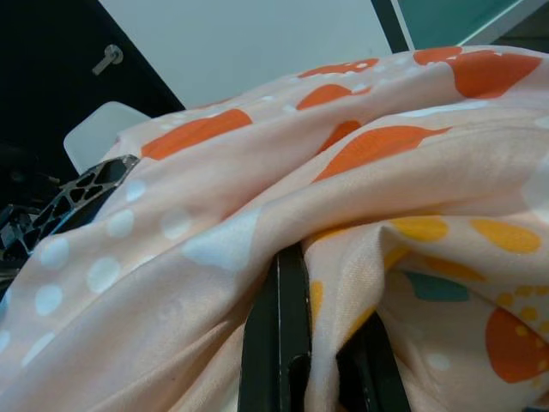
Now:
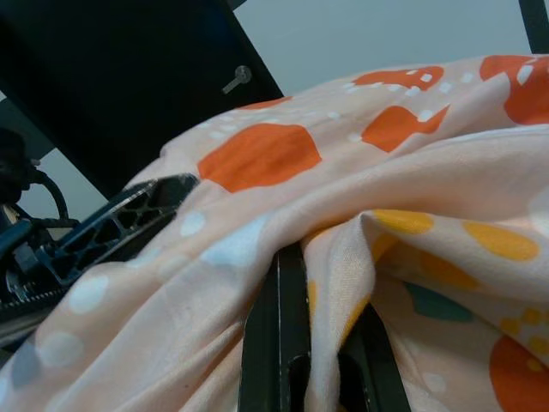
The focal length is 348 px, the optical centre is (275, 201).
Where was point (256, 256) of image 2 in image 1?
moved
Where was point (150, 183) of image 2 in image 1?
moved
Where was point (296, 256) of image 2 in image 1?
on the gripper
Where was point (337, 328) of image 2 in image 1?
moved
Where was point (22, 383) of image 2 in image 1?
out of view
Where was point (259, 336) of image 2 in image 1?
on the gripper
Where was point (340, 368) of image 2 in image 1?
on the gripper
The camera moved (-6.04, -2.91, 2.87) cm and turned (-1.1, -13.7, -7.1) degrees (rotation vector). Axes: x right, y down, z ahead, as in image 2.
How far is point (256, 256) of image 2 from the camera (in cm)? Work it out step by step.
Match in image 1: it moved, so can't triangulate
Depth by eye: about 8.5 cm
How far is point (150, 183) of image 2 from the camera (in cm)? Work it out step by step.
Match in image 1: it moved, so can't triangulate
Depth by eye: about 14.3 cm
